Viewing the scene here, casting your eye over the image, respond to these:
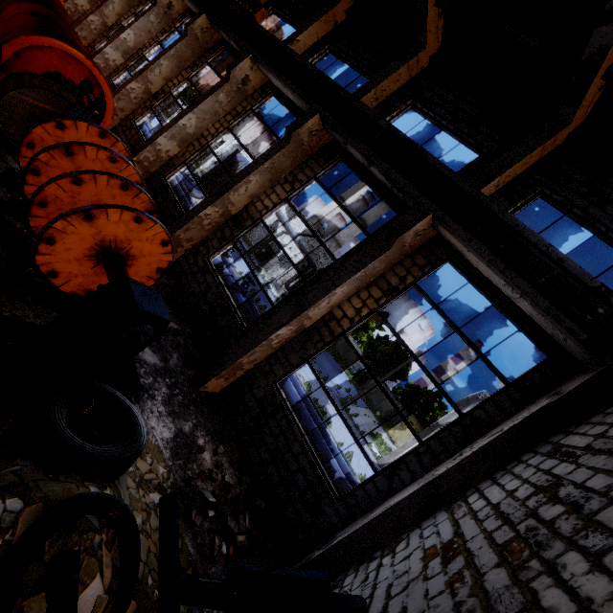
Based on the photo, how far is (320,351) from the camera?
7.33 m

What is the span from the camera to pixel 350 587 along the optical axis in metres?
4.29

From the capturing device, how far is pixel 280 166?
30.1ft

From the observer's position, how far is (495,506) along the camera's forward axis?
376 cm

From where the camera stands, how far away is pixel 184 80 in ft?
43.6

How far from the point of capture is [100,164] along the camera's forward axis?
5.57 meters

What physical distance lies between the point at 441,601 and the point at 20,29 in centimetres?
1286

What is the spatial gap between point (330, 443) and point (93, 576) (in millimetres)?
8721

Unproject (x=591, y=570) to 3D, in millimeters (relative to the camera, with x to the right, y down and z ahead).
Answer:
(1832, 1697, 1971)

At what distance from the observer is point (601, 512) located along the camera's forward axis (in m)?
2.42

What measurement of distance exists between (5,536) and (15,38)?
10153mm

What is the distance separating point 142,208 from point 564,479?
7258mm

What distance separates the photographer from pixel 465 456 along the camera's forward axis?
513cm

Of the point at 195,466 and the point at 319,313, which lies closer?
the point at 195,466

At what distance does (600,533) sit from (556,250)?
483cm

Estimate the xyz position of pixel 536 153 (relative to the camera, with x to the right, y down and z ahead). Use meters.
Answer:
(5.17, -3.43, 6.88)

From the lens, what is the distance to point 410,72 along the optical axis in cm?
905

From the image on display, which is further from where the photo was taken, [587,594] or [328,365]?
[328,365]

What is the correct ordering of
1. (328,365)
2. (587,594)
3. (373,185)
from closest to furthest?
(587,594), (373,185), (328,365)

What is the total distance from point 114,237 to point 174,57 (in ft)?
42.2

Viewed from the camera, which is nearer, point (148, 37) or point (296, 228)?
point (148, 37)

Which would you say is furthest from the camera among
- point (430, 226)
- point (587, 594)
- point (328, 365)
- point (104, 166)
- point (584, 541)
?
point (328, 365)

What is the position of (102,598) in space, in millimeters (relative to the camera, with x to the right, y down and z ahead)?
(-1772, 2539, 2668)
